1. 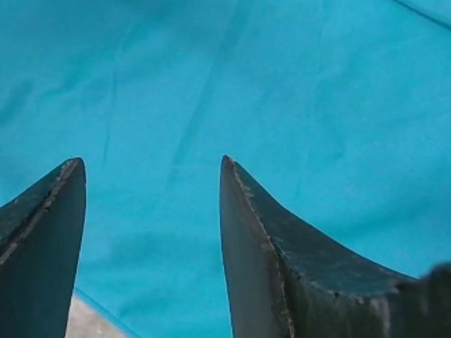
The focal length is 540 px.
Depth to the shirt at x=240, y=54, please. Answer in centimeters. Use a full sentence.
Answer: Relative to the camera, the shirt at x=240, y=54 sits at a depth of 35.5 centimeters.
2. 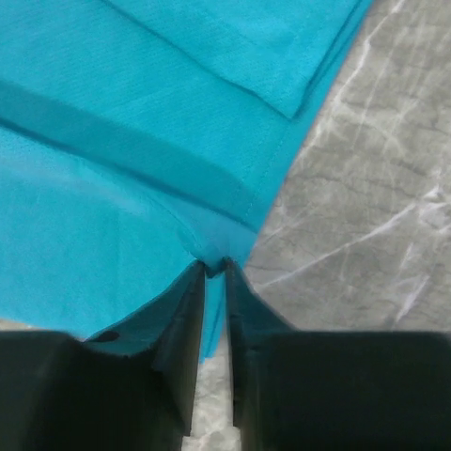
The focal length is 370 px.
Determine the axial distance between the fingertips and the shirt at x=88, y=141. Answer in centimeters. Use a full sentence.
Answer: The forward offset of the shirt at x=88, y=141 from the gripper's fingertips along the gripper's pointing direction is 5.0 centimeters.
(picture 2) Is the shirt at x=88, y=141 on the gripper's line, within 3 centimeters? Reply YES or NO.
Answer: NO.
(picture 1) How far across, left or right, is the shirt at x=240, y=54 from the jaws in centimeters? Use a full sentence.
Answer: With respect to the gripper tips, the lateral displacement of the shirt at x=240, y=54 is 5.1 centimeters right.
